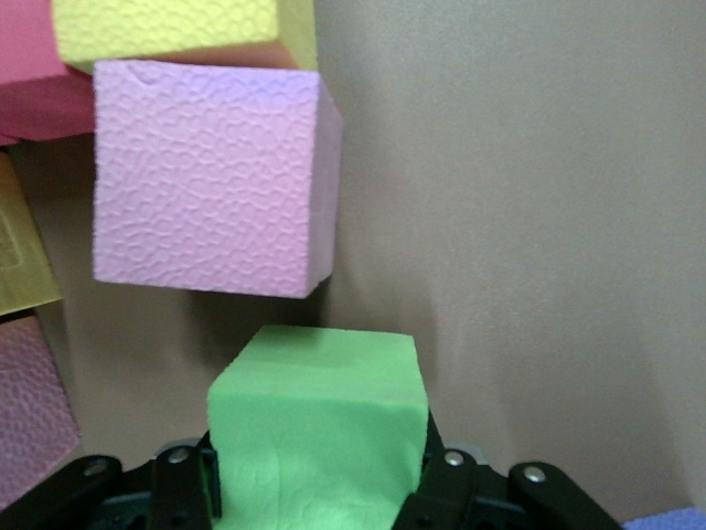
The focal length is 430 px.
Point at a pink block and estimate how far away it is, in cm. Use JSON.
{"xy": [211, 178], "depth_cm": 11.5}
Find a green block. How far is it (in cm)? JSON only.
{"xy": [318, 424], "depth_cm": 11.3}
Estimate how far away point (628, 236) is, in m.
0.166
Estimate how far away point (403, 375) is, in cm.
12.9
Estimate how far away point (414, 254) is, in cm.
17.2
